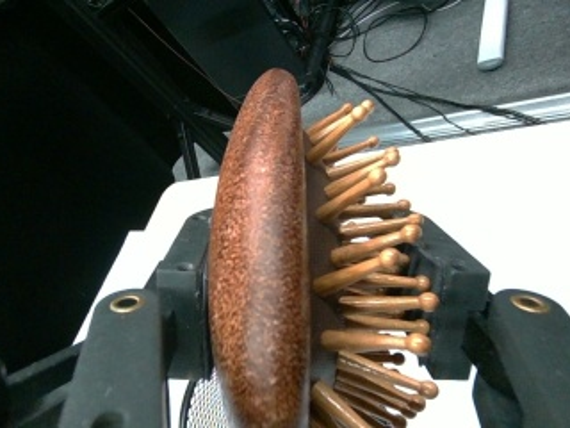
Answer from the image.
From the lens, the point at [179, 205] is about 0.540 m away.
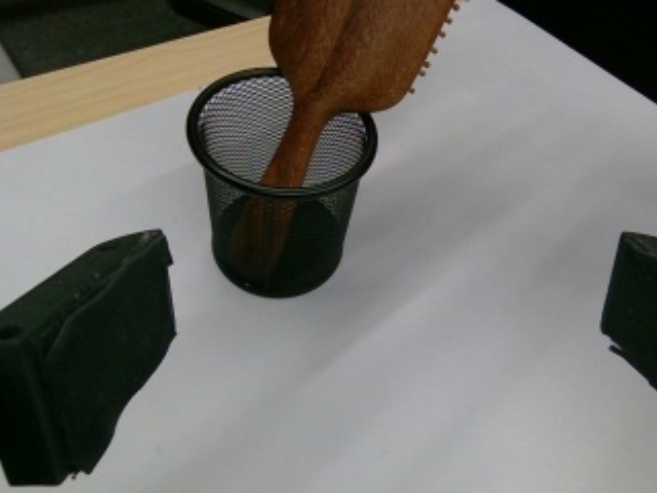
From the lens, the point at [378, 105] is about 0.220 m away.
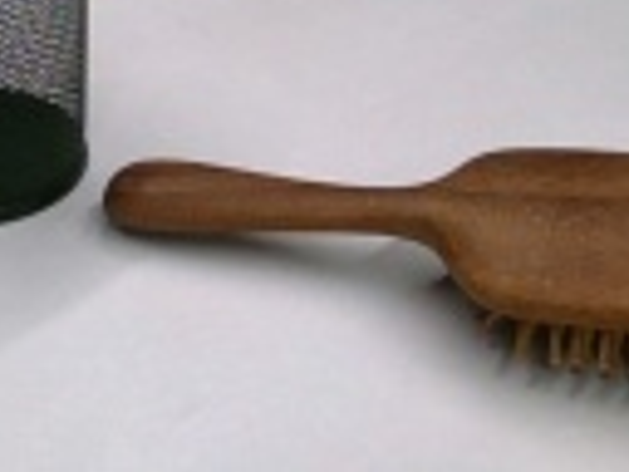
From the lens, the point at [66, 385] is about 0.297 m away.
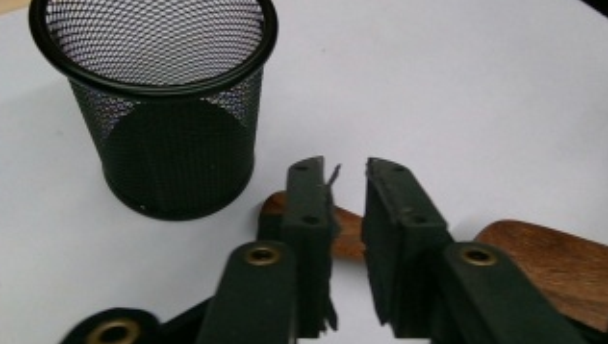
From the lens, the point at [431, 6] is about 0.374 m away.
